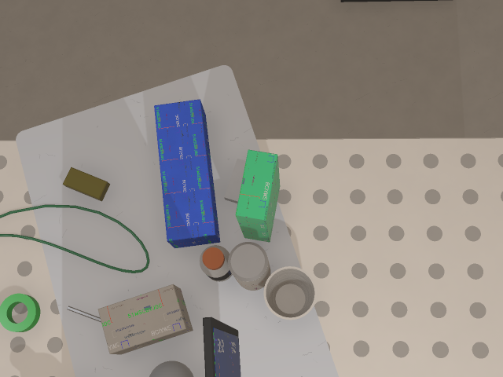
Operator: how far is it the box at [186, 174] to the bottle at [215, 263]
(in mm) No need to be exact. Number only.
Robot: 144
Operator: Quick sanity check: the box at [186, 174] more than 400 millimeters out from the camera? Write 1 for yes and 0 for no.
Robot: 1
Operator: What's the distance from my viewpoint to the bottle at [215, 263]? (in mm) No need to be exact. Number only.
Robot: 944
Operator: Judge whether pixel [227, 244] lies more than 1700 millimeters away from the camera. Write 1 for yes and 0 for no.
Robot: 0
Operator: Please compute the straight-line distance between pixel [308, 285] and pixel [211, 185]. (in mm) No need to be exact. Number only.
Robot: 209
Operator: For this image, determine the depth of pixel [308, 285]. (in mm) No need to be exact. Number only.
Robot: 957
